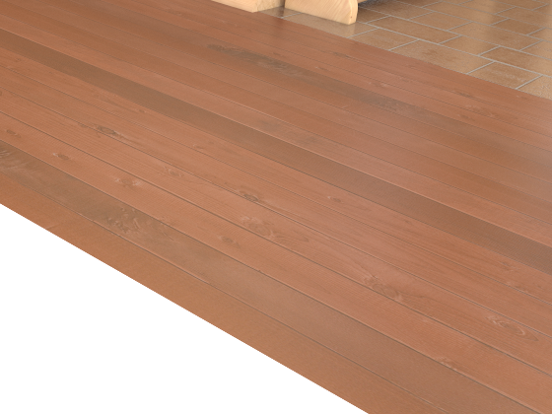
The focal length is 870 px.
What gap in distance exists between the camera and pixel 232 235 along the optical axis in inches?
121

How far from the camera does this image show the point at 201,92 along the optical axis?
4.33 metres

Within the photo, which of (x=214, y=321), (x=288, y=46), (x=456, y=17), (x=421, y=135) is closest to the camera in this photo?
(x=214, y=321)

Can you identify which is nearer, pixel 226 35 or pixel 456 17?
pixel 226 35

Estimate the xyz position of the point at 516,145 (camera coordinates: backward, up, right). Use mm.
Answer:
(-4237, 294, 1132)

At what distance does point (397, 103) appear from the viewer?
15.0 ft

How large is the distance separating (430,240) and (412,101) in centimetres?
154

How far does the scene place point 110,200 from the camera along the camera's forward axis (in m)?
3.18

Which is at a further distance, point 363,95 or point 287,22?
point 287,22

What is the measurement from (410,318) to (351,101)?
6.41 feet

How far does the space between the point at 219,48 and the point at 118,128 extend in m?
1.41

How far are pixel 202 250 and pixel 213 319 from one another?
0.40m

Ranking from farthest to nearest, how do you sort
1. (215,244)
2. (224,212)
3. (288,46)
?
(288,46), (224,212), (215,244)

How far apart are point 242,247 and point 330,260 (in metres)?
0.30

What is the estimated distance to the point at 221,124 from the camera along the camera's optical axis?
3.98 meters

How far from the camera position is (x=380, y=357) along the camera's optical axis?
2560 mm

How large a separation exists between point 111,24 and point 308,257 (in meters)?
2.76

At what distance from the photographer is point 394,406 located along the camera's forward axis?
7.78 feet

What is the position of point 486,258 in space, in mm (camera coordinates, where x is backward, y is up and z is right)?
(-3182, -182, 743)

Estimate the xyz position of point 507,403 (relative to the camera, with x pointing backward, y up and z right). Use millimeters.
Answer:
(-2456, -533, 625)

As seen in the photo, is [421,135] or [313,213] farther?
[421,135]

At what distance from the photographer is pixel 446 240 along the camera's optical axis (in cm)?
327

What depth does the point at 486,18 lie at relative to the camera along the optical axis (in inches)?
256
